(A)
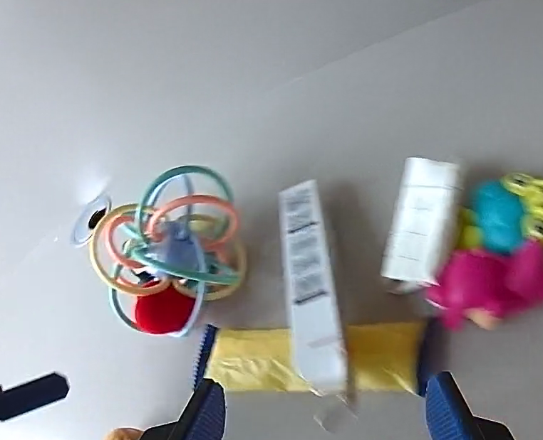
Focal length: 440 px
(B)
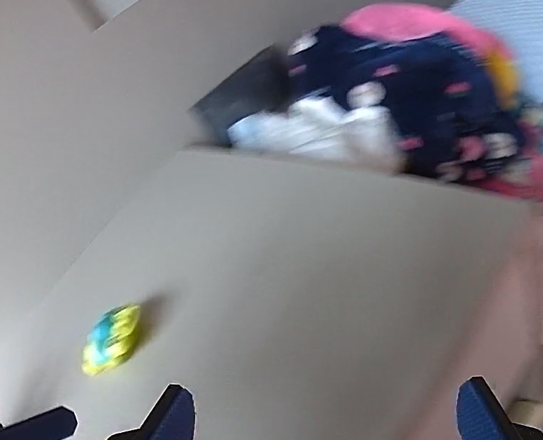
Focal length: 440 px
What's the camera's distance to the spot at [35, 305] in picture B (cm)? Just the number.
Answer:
53.1
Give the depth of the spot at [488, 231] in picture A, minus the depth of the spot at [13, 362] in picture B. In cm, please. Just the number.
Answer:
-25.2
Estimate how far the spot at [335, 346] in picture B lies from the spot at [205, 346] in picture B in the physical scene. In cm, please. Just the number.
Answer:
10.6
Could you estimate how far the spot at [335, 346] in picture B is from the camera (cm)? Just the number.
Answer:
25.3
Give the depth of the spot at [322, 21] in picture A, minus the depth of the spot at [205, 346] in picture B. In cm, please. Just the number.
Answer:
8.4
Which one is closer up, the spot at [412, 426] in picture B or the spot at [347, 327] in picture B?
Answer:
spot at [412, 426] in picture B
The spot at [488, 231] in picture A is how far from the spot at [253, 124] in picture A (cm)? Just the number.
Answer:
26.9
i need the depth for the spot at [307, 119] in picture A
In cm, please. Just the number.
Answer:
38.8
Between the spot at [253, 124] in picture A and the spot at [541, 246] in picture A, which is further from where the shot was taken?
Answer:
spot at [253, 124] in picture A
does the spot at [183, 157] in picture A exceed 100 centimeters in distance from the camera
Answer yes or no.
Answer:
No
